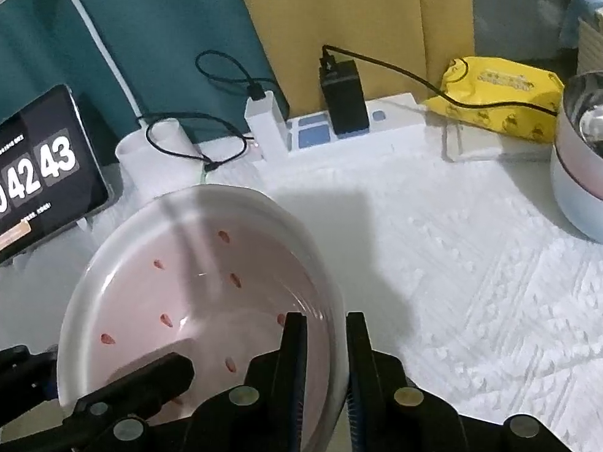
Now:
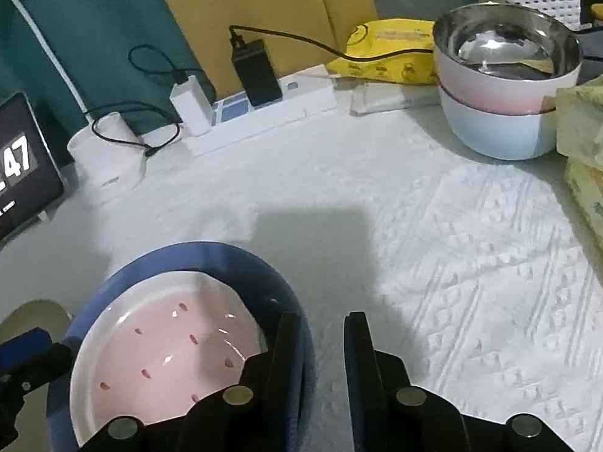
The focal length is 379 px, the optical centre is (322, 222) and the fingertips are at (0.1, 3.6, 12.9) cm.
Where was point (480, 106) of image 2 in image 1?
[598, 193]
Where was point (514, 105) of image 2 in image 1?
out of view
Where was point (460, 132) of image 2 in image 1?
[564, 205]
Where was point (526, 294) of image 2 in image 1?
out of view
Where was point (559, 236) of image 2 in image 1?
out of view
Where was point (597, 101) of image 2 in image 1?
out of view
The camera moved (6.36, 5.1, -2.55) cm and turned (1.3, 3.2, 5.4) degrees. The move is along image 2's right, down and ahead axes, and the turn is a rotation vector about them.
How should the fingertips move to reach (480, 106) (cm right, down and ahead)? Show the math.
Match in image 1: (598, 193)
Lens distortion: too large to triangulate
Depth: about 24.2 cm
Right of the camera: about 11.2 cm
Down from the camera: about -8.2 cm
From the fingertips = (right, down, depth) - fingertips = (11.2, -8.2, 24.2) - (0.1, 3.6, 12.9) = (11.1, -11.8, 11.3) cm
Is that point where the fingertips would close? no
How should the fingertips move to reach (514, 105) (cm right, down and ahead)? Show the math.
Match in image 1: out of view, so can't triangulate
Depth: about 22.4 cm
Right of the camera: about 13.0 cm
Down from the camera: about -7.9 cm
From the fingertips = (right, down, depth) - fingertips = (13.0, -7.9, 22.4) - (0.1, 3.6, 12.9) = (12.9, -11.5, 9.5) cm
Is that point where the fingertips would close? no
